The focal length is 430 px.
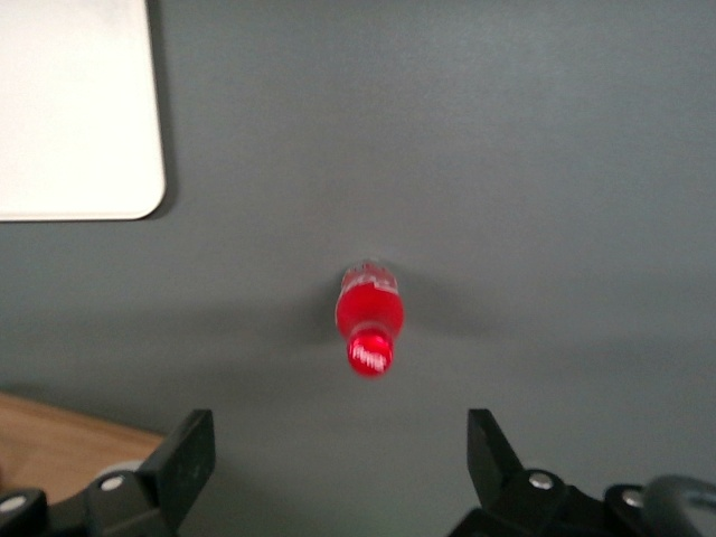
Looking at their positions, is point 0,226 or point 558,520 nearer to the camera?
point 558,520

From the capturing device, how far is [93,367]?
437mm

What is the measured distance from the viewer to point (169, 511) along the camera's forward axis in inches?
4.39

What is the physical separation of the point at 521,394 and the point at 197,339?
33.9cm

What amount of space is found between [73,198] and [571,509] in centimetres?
45.9

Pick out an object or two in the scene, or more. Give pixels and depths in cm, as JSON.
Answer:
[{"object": "coke bottle", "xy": [367, 318], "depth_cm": 27.1}]

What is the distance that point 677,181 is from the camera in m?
0.407

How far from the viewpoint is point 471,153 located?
0.399 meters

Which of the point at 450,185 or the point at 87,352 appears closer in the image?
the point at 450,185

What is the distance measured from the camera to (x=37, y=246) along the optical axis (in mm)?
412

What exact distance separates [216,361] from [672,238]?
469mm

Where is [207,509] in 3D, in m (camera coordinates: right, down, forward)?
(-0.172, 0.266, 0.473)

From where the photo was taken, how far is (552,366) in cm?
44.3

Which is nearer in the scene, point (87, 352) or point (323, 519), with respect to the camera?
point (87, 352)

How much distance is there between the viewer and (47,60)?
0.377m

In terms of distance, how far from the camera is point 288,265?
418mm

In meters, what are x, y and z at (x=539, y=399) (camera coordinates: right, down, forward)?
(0.186, 0.138, 0.451)

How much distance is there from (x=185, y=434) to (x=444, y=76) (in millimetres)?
364
